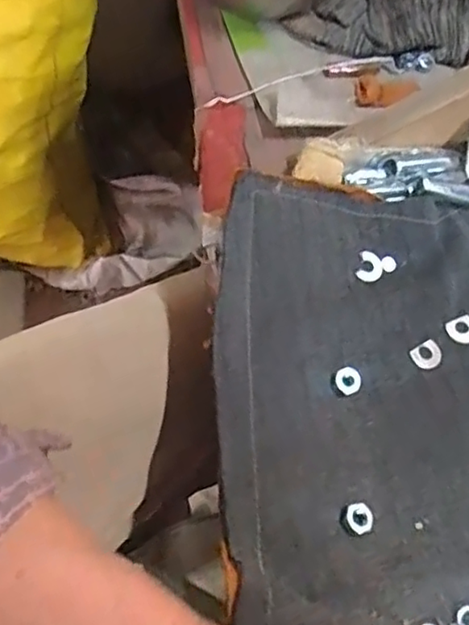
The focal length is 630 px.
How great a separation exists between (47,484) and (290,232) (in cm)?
19.0

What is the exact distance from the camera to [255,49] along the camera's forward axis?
0.45m

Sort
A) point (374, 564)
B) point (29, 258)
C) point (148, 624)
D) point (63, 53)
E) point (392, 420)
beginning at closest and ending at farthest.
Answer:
point (148, 624)
point (374, 564)
point (392, 420)
point (63, 53)
point (29, 258)

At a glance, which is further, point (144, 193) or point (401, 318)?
point (144, 193)

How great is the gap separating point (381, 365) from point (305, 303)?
5.4 cm

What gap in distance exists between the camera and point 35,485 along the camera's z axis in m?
0.27

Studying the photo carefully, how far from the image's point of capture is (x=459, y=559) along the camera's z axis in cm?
31.5

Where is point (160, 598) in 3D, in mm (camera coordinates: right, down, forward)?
(-27, 104, 236)

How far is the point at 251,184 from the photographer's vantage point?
36.1 centimetres

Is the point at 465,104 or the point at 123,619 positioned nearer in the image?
the point at 123,619

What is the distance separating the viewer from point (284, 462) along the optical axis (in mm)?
324

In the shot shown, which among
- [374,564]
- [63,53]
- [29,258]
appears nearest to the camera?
[374,564]

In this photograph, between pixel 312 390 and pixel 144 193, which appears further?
pixel 144 193

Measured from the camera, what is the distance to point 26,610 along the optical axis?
0.24 metres

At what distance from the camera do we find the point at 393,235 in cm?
38.4

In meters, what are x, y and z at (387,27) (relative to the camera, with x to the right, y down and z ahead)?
(0.114, -0.212, 0.454)

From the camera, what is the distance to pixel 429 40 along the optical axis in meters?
0.46

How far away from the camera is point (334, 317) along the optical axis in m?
0.36

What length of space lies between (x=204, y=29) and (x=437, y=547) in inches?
15.00

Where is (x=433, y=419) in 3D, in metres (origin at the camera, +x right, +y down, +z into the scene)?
(0.108, 0.057, 0.343)

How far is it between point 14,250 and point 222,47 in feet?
1.59

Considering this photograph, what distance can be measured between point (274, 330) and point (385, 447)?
0.277 feet

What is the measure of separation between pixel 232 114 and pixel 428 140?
133 millimetres
